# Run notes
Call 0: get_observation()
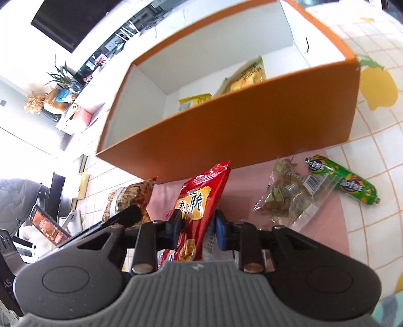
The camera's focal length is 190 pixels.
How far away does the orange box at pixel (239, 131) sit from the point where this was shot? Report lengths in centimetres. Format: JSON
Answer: {"value_cm": 17.2}
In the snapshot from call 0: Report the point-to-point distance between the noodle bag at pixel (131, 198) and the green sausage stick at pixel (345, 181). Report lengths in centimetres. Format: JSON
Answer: {"value_cm": 23.6}
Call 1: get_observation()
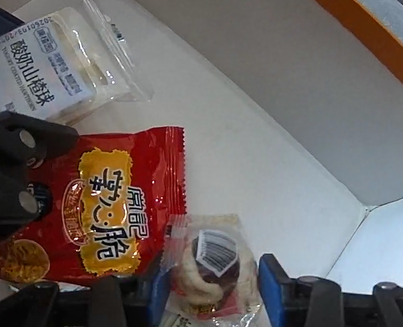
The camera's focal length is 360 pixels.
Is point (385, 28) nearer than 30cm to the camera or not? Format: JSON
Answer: {"value": true}
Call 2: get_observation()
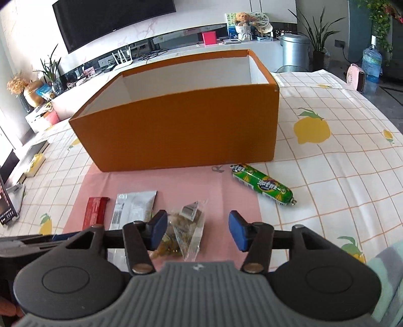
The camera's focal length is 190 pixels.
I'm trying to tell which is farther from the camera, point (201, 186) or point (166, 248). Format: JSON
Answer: {"value": "point (201, 186)"}
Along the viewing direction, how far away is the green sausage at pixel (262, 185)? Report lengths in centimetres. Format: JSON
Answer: {"value_cm": 21.3}
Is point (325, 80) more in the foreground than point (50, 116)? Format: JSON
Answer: {"value": true}
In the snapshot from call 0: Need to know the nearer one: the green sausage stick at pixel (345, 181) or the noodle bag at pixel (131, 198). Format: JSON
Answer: {"value": "green sausage stick"}
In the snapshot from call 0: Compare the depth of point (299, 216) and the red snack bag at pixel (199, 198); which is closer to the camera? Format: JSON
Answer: {"value": "red snack bag at pixel (199, 198)"}
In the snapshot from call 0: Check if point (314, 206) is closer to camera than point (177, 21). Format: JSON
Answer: {"value": true}
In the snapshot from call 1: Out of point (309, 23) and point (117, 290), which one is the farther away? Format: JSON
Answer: {"value": "point (309, 23)"}
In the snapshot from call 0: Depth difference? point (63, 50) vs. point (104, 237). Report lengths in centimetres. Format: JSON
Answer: {"value_cm": 127.8}
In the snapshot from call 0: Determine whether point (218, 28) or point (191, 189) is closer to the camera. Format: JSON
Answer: {"value": "point (191, 189)"}
